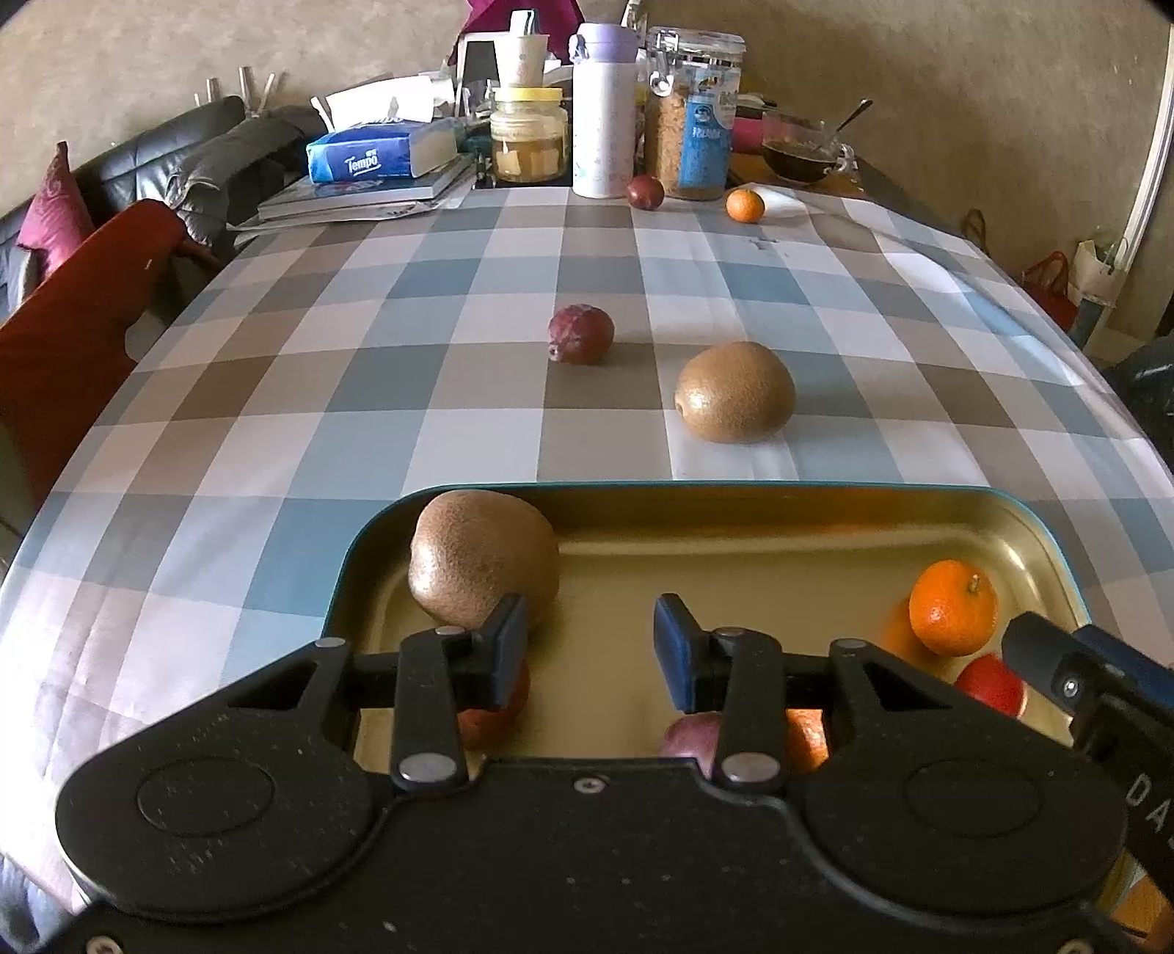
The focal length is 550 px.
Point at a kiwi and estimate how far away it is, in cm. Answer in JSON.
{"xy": [478, 544], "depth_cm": 17.8}
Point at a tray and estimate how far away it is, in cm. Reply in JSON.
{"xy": [808, 564], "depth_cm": 22.0}
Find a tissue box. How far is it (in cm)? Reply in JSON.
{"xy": [376, 150], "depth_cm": 50.7}
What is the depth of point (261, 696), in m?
0.075
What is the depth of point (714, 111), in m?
0.446
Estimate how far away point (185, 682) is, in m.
0.174
